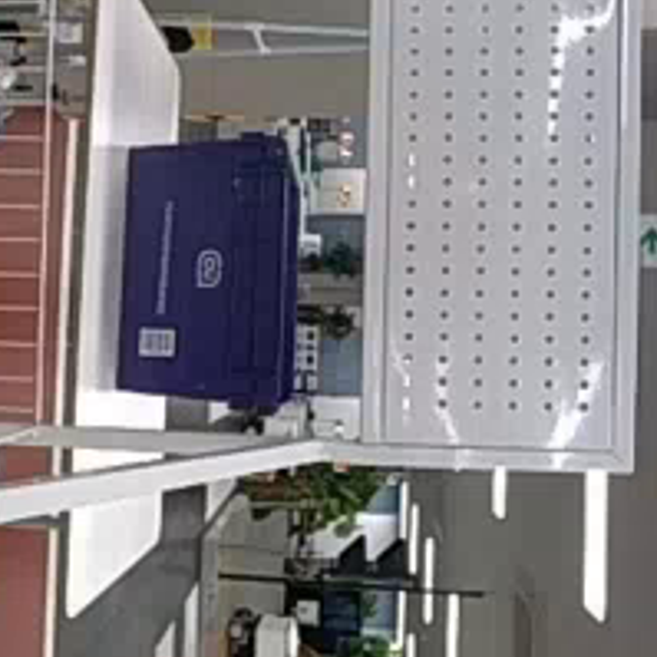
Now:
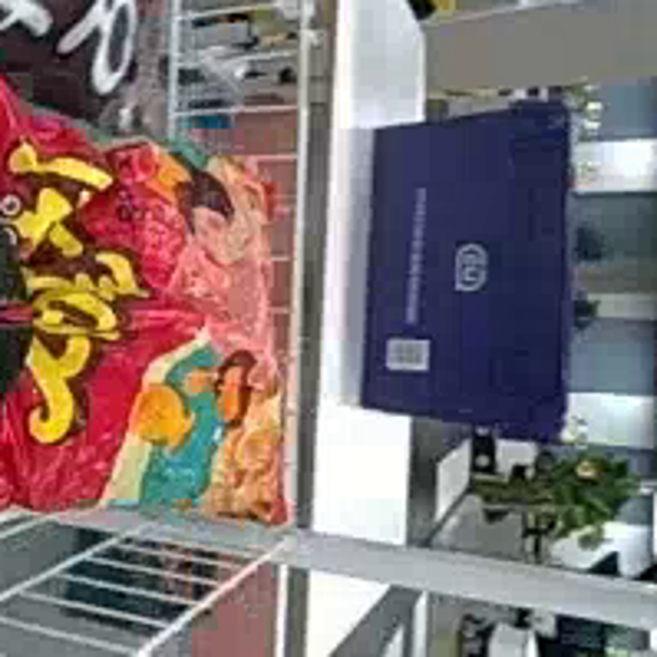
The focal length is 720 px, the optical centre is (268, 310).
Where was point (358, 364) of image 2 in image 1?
[114, 351]
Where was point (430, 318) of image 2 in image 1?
[176, 311]
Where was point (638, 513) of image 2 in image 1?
[386, 502]
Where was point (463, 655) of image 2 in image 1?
[233, 647]
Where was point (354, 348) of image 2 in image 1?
[111, 336]
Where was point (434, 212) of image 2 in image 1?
[179, 221]
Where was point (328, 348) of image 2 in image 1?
[86, 335]
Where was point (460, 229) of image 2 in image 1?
[201, 236]
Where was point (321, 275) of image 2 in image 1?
[80, 272]
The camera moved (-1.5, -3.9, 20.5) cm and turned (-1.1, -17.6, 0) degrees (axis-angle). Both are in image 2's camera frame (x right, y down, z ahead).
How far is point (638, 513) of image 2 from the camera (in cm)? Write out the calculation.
Match in image 1: (386, 502)
Lens distortion: small
Without the rotation = (386, 502) rotated by (1.1, 17.6, 0) degrees = (632, 507)
Shift in x = 632 - 638 = -6 px, too small to triangulate
Estimated depth ≈ 808.7 cm
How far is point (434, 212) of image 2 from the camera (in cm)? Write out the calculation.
Match in image 1: (179, 221)
Lens distortion: small
Without the rotation = (179, 221) rotated by (1.1, 17.6, 0) degrees = (402, 206)
Shift in x = 402 - 434 = -32 px
Pixels from centre = 402 - 268 = 134 px
Depth = (focal length · move right - pixels from centre · move ahead) / shift = (720 · (-1.5) - 134 · 20.5) / (-32) = (-1080 - 2747) / (-32) = -3827 / (-32) = 119.6 cm
